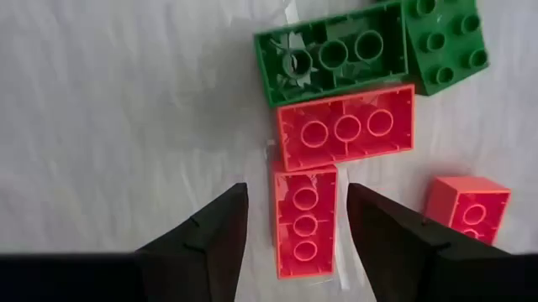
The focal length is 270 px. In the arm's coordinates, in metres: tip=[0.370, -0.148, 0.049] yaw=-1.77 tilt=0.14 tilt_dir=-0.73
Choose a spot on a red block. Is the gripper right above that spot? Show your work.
Red block: pixel (350, 127)
Where the gripper would land: (288, 180)
Error right in the image: about 0.028 m
Error up in the image: about 0.025 m
Image right, in the arm's axes = (cos(yaw), sin(yaw)) = (cos(-1.77), sin(-1.77)) = (-0.198, -0.980)
Image up, in the arm's axes = (-sin(yaw), cos(yaw)) = (0.980, -0.198)
Move = error right * image right + error up * image up = 0.028 * (-0.198, -0.980) + 0.025 * (0.980, -0.198) = (0.019, -0.032) m
Goal = tip + move = (0.370, -0.148) + (0.019, -0.032) = (0.389, -0.180) m
Length of the move = sqrt(0.019^2 + (-0.032)^2) = 0.037 m
Lined up (within 0.02 m)? 0.037 >= 0.02, so no
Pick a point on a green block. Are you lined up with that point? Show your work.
Green block: pixel (447, 51)
Where the gripper would land: (288, 180)
Error right in the image: about 0.073 m
Error up in the image: about 0.060 m
Image right, in the arm's axes = (cos(yaw), sin(yaw)) = (cos(-1.77), sin(-1.77)) = (-0.198, -0.980)
Image up, in the arm's axes = (-sin(yaw), cos(yaw)) = (0.980, -0.198)
Move = error right * image right + error up * image up = 0.073 * (-0.198, -0.980) + 0.060 * (0.980, -0.198) = (0.044, -0.083) m
Goal = tip + move = (0.370, -0.148) + (0.044, -0.083) = (0.414, -0.231) m
Length of the move = sqrt(0.044^2 + (-0.083)^2) = 0.094 m
Lined up (within 0.02 m)? 0.094 >= 0.02, so no
